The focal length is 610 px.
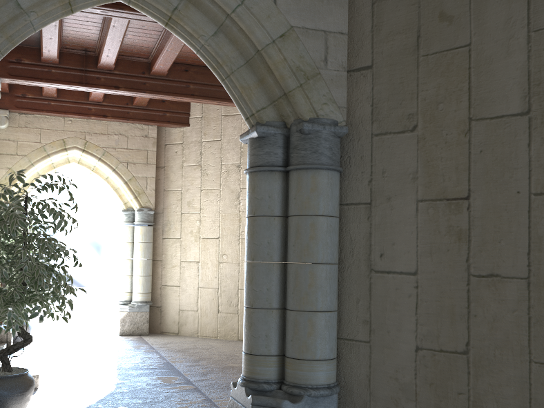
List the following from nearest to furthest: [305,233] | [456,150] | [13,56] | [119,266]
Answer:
1. [456,150]
2. [305,233]
3. [13,56]
4. [119,266]

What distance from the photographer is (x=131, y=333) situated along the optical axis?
27.0ft

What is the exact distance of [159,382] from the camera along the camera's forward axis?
5.14m

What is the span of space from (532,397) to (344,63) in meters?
1.76

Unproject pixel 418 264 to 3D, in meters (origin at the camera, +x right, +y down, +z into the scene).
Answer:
(0.68, 0.28, 2.84)

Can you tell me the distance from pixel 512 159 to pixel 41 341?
21.3 feet

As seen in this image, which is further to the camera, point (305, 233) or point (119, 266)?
point (119, 266)

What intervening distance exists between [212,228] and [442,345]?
5852 millimetres

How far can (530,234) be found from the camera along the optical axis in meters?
2.52

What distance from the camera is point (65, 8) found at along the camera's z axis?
2.86m

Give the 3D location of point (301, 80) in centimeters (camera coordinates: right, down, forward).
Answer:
(14, -60, 303)

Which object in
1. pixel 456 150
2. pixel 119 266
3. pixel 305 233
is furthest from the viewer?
pixel 119 266

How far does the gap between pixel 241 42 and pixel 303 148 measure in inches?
23.6

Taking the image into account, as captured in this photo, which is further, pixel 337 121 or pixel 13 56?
pixel 13 56

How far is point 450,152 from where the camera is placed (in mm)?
2787

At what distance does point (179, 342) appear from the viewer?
7.75 metres

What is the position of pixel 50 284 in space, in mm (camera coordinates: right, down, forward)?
(-1421, 516, 3847)

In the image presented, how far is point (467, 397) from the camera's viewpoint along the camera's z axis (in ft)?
8.62

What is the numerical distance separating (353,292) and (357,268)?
0.40ft

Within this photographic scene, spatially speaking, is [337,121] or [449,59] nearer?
[449,59]

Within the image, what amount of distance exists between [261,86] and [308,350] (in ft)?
4.36

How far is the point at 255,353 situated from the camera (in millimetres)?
3017

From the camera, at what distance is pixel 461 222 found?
2.72m
